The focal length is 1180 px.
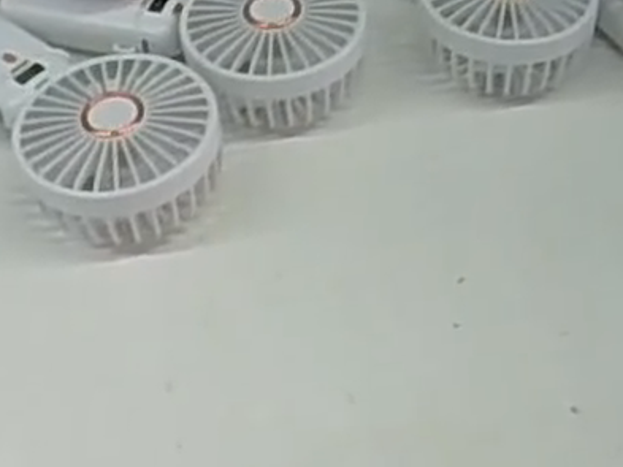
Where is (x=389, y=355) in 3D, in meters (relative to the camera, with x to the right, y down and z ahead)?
(0.032, 0.050, 0.490)

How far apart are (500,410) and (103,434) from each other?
15.6 centimetres

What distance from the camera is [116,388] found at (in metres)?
0.48

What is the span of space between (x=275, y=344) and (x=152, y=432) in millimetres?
62

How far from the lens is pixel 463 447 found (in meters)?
0.46

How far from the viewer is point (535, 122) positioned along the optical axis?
1.878 ft

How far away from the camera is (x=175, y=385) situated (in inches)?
18.94

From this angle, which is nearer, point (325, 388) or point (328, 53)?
point (325, 388)

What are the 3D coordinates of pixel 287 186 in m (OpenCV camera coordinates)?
(-0.011, -0.022, 0.545)

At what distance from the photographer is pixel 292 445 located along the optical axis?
46.5cm

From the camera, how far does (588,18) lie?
55.3 centimetres

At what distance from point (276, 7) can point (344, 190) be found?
93mm

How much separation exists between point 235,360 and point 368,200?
103 millimetres

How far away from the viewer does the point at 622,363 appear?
0.48 meters

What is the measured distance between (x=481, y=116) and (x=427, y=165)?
4.3cm

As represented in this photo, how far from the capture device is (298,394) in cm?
47.8

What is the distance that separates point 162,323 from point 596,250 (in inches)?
7.72

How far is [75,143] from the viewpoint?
0.51 metres

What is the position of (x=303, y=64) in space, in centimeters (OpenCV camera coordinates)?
(-0.4, -7.8, 53.7)

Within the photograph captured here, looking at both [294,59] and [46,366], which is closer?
[46,366]
